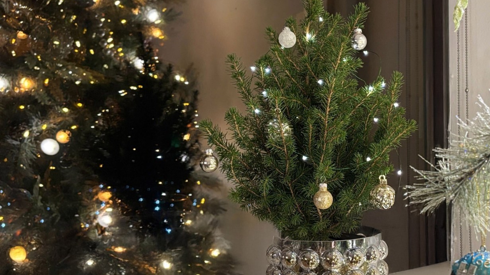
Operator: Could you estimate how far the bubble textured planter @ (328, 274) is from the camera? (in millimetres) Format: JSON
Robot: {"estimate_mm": 925}
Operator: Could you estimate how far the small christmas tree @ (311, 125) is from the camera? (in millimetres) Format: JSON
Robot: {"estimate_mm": 927}
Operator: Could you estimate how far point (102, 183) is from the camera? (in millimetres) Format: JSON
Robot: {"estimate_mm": 1096}
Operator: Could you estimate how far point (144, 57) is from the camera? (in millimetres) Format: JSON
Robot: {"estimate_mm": 1142}
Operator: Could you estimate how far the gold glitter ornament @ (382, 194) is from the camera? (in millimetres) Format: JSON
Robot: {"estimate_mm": 958}
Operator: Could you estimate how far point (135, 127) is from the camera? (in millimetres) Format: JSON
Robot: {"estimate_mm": 1129}
